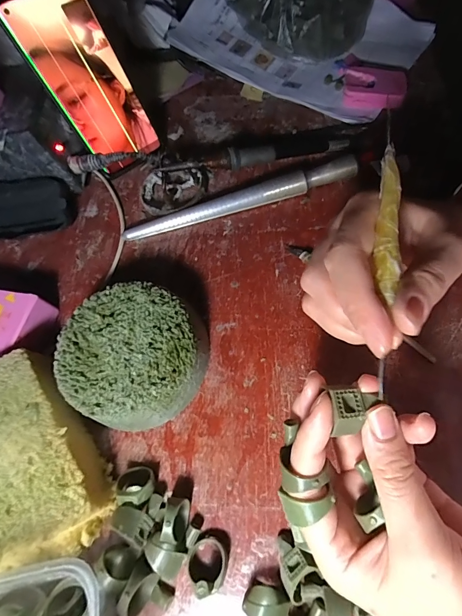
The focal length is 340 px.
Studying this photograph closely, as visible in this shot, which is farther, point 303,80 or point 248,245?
point 303,80

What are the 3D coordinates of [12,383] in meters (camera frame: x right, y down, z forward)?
(-0.151, 0.050, 0.267)

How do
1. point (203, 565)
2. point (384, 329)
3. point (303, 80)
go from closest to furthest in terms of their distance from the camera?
point (384, 329)
point (203, 565)
point (303, 80)

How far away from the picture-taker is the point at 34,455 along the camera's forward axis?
248mm

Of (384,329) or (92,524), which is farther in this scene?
(92,524)

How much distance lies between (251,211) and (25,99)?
228mm

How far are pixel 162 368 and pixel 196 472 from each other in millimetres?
80

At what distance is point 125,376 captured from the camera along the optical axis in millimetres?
256

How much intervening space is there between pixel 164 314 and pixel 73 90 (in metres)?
0.232

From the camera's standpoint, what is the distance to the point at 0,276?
35.7 cm

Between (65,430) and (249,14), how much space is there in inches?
18.31

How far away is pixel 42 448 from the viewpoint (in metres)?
0.249

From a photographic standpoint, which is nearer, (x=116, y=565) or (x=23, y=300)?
(x=116, y=565)

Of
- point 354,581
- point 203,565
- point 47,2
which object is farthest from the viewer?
point 47,2

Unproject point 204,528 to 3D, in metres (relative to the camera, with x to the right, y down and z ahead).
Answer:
(-0.016, 0.146, 0.251)

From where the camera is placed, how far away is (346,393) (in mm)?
168

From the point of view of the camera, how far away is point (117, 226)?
0.360m

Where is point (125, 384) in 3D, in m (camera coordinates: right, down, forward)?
(-0.071, 0.051, 0.255)

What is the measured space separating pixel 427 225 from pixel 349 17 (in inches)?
13.90

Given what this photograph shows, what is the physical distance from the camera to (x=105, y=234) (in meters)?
0.358

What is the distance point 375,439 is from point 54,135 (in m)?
0.368

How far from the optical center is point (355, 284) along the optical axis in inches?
5.76

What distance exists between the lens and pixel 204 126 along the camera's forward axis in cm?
39.7
